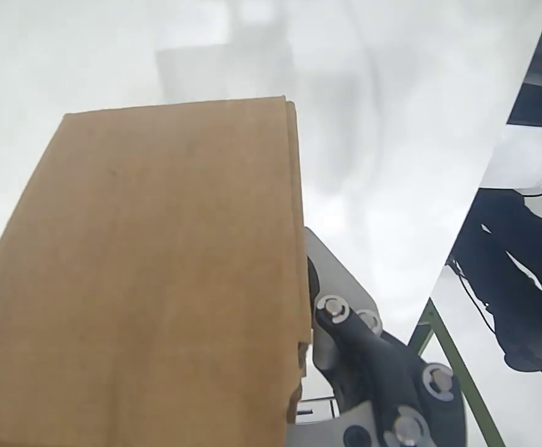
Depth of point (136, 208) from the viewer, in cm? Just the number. 7.6
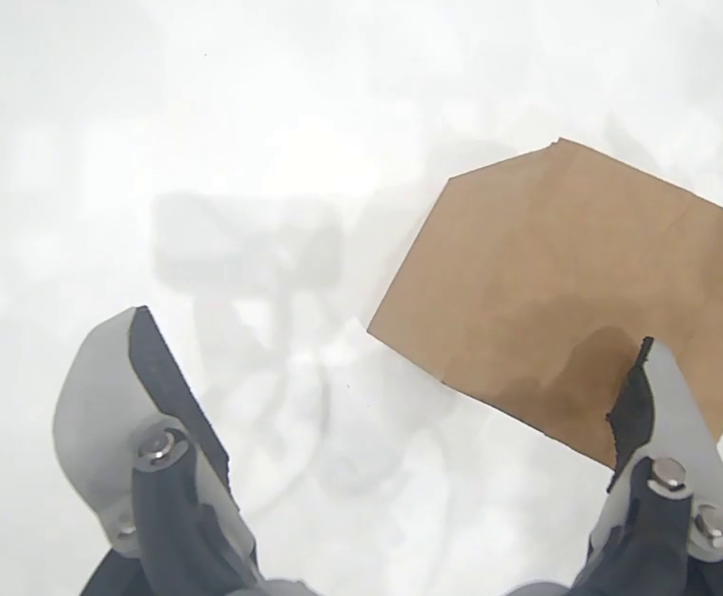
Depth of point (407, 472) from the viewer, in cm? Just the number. 21.7
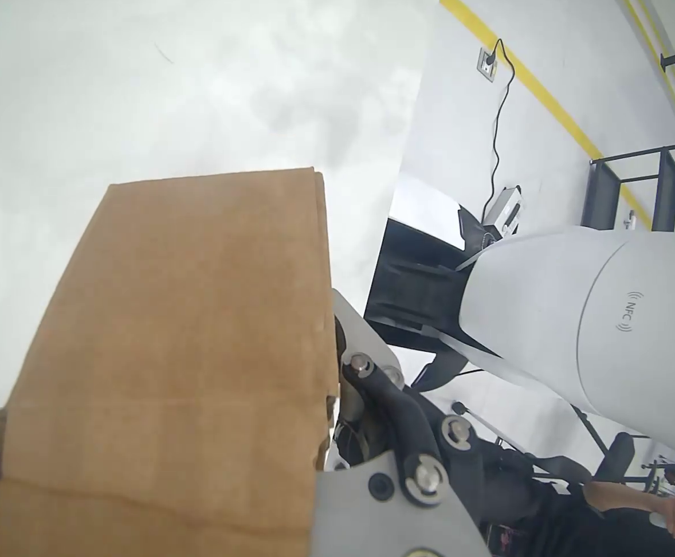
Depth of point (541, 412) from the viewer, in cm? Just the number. 183.7
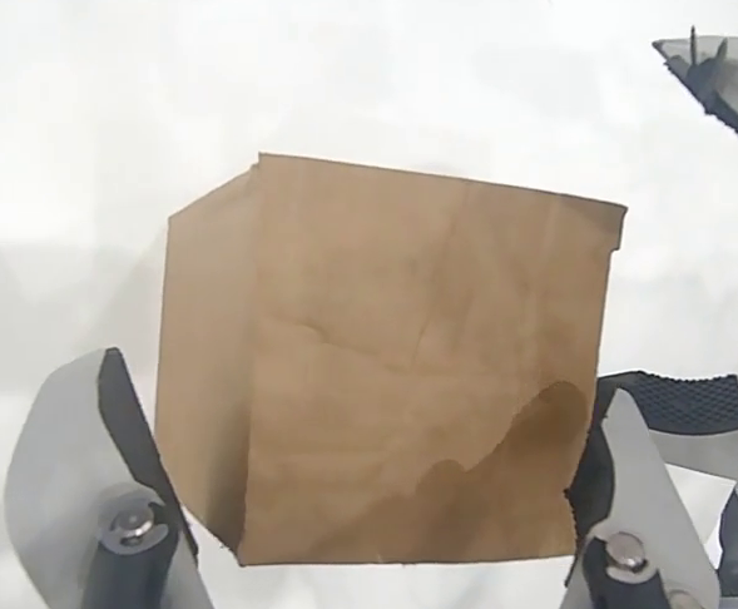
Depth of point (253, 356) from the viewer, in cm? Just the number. 10.8
